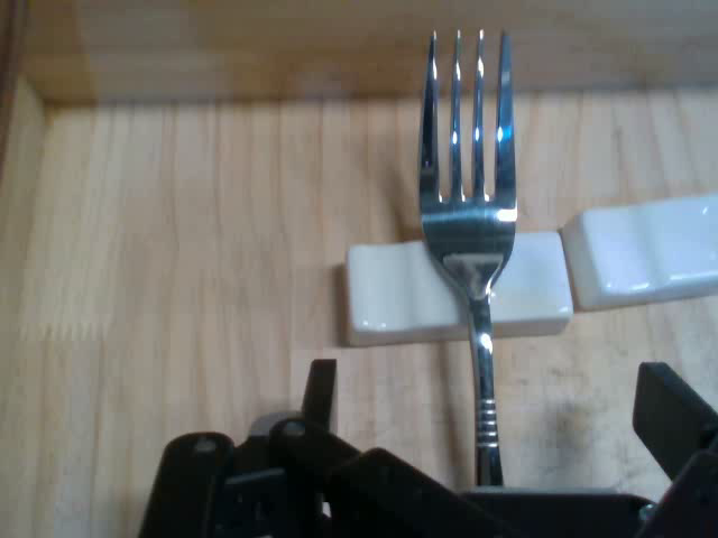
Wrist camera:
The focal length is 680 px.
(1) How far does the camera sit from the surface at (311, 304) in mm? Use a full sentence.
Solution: The range from the camera to the surface at (311, 304) is 243 millimetres.
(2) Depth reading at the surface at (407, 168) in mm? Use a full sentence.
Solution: The distance between the lens and the surface at (407, 168) is 262 millimetres.
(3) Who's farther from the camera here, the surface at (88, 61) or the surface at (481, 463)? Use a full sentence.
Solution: Of the surface at (88, 61) and the surface at (481, 463), the one sitting further away is the surface at (88, 61).
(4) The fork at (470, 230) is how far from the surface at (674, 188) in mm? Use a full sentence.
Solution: From the surface at (674, 188) to the fork at (470, 230) it is 89 millimetres.
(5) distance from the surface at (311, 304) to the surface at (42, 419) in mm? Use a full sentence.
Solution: As the crow flies, the surface at (311, 304) to the surface at (42, 419) is 98 millimetres.
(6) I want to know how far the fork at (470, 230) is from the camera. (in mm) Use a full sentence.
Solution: The fork at (470, 230) sits 227 millimetres from the camera.
